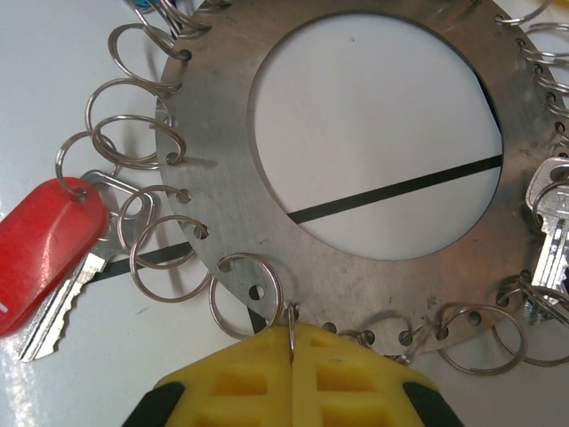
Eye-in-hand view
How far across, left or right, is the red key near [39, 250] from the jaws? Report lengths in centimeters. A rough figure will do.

It's 7 cm left.

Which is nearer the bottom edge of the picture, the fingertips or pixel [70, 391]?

Pixel [70, 391] is nearer the bottom of the picture than the fingertips.

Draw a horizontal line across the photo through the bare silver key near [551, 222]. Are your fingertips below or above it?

The fingertips appear below the bare silver key near [551, 222] in the photo.

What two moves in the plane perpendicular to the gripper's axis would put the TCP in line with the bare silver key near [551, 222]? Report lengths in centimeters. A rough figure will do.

Go 8 cm right and 2 cm up.

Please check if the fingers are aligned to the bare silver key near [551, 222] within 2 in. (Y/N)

N

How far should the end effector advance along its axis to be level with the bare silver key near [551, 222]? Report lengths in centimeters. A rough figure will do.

Around 3 cm forward.

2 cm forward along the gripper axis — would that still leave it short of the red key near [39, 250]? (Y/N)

N

